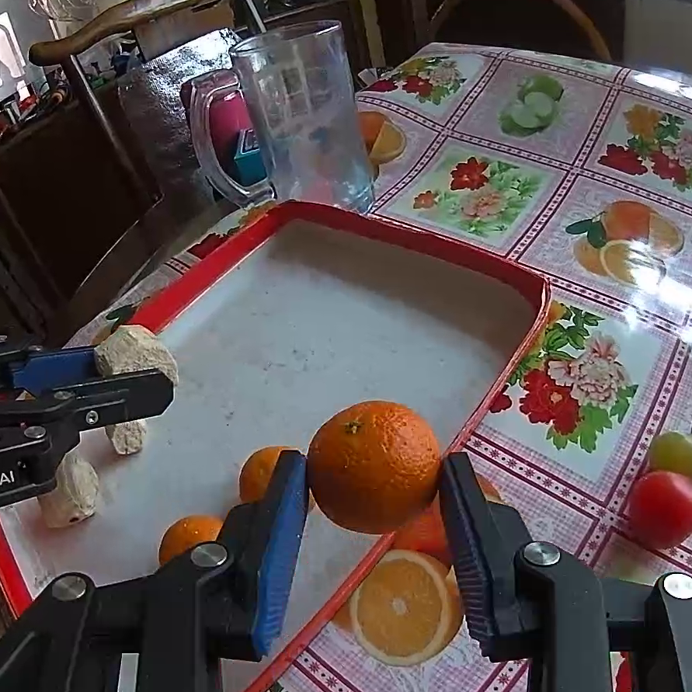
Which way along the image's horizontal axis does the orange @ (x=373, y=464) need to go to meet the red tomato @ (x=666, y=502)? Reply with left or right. Right
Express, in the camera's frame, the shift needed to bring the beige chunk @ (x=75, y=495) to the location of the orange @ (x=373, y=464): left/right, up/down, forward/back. 148 millimeters to the right; 48 millimeters up; 87 millimeters back
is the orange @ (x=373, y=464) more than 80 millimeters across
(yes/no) No
